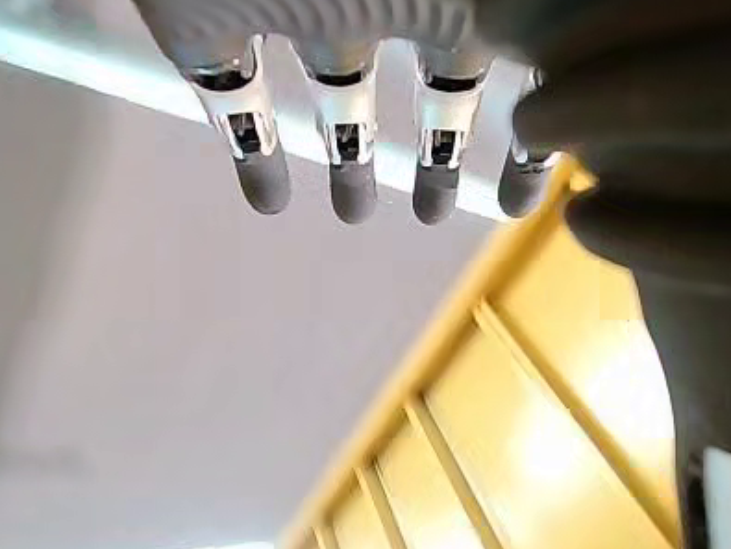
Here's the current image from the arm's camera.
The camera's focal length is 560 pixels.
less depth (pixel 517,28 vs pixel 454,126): pixel 517,28
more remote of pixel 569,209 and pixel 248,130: pixel 248,130
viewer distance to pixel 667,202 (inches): 2
